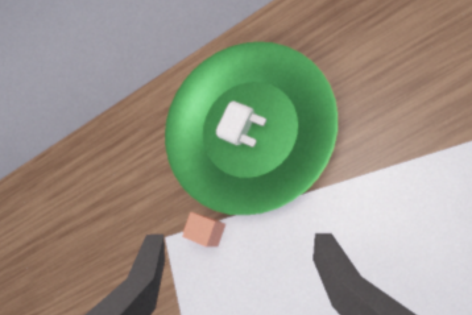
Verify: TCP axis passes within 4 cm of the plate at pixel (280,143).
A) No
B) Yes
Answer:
A
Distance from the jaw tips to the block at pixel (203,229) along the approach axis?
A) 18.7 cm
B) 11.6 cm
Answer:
A
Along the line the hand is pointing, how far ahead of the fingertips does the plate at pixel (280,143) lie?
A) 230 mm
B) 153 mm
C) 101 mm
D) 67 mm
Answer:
A
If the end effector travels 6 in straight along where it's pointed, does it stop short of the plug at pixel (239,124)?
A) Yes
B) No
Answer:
A
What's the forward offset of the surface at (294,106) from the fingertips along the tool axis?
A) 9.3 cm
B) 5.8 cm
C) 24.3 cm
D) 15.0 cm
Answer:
C
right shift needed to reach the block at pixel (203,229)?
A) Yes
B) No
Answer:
B
